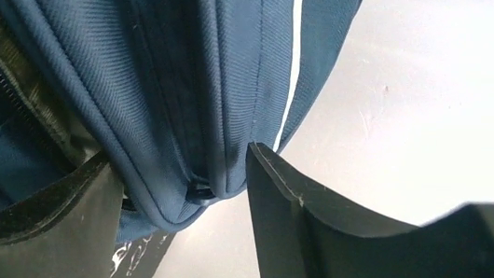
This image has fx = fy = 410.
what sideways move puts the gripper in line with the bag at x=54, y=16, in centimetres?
2.8 centimetres left

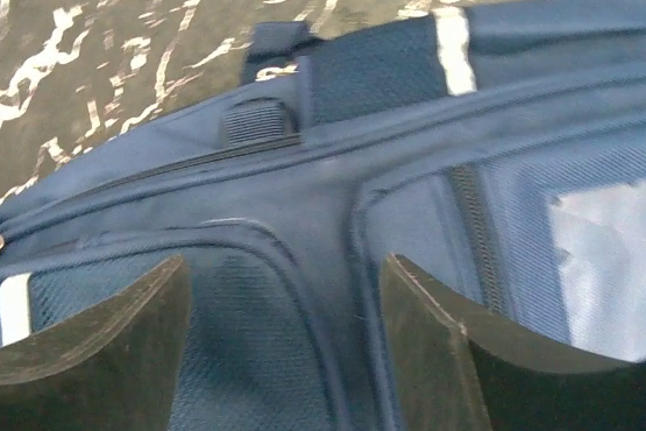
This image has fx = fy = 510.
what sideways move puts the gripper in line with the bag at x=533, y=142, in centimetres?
7.9 centimetres right

